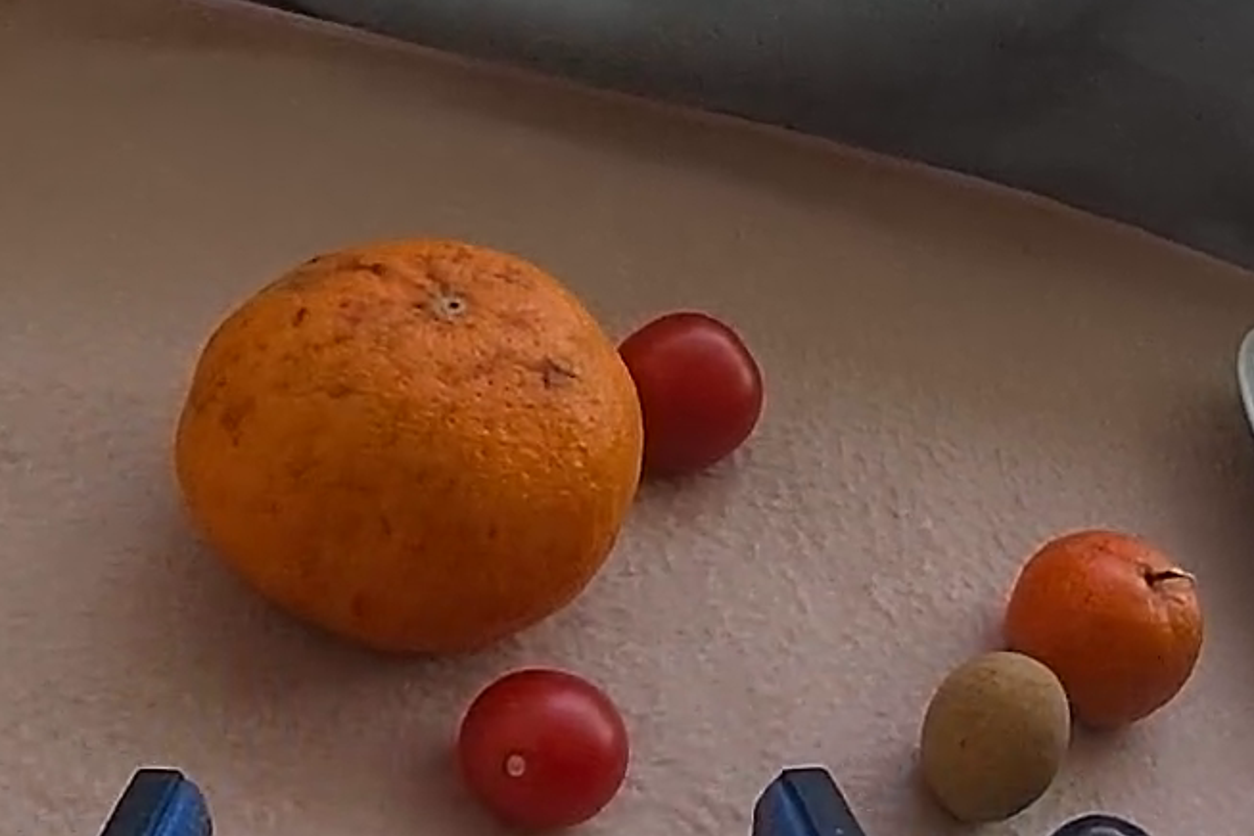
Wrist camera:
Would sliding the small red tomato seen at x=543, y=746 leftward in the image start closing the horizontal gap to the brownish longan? no
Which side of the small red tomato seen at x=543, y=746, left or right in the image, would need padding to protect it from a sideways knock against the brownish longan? right
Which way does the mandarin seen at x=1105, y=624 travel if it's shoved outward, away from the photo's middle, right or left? right
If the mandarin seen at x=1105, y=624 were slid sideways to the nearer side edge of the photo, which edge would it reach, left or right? right
